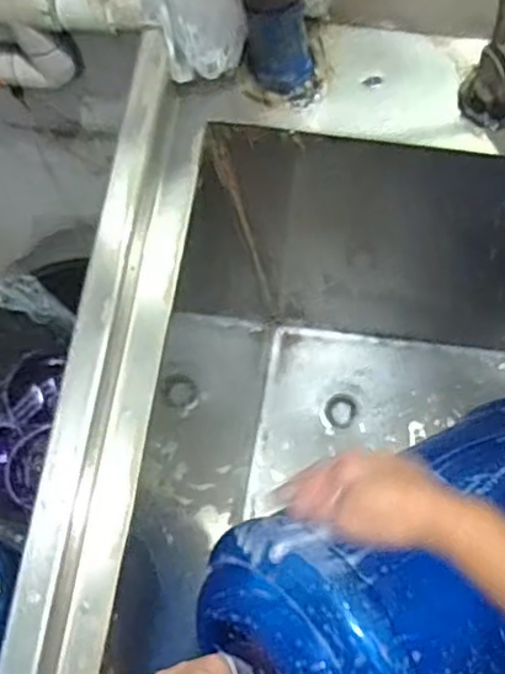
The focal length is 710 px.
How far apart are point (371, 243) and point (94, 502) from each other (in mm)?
601

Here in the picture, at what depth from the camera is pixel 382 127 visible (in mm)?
572

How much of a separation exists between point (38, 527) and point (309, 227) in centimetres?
63.0

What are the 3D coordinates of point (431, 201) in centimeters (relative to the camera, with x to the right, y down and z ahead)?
(23.3, -17.0, 93.2)

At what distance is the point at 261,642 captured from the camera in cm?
47.3

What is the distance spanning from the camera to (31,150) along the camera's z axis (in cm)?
106.6

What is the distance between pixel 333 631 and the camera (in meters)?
0.445

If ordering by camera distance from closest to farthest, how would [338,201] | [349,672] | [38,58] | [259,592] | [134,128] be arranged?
[349,672] < [259,592] < [134,128] < [38,58] < [338,201]

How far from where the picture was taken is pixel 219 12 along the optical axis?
556mm

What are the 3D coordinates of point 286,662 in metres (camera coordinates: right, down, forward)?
(0.021, 0.221, 0.457)

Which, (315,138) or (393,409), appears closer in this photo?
(315,138)

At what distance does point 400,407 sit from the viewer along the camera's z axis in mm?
882

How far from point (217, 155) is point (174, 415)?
44.0cm

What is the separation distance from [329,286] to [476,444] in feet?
0.954

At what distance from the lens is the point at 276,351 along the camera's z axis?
3.032 feet

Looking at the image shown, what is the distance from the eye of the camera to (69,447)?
1.595 feet

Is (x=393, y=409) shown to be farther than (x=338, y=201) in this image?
No

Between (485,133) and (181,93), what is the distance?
0.778 feet

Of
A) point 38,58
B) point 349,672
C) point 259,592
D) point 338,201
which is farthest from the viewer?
point 338,201

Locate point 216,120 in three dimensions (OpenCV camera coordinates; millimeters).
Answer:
(-23, -163, 606)

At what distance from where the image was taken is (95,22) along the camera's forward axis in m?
0.754

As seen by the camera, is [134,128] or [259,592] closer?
[259,592]

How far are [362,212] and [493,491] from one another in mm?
517
